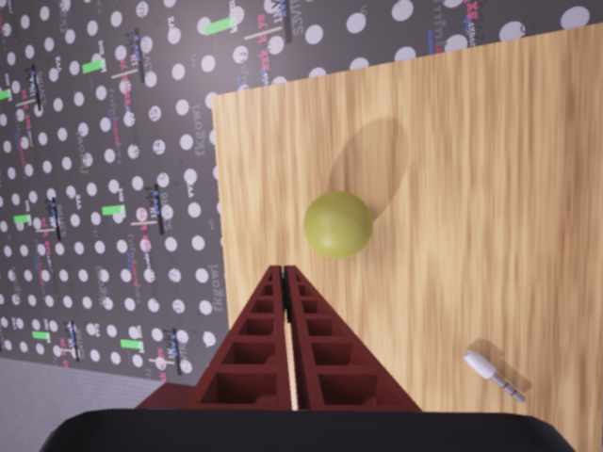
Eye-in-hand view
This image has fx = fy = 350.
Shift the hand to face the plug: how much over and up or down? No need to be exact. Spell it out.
right: seven inches and down: five inches
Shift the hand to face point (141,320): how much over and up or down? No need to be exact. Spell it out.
left: six inches and down: seven inches
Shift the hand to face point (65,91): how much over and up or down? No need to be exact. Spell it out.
left: ten inches and up: three inches
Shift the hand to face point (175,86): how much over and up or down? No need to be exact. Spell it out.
left: four inches and up: four inches
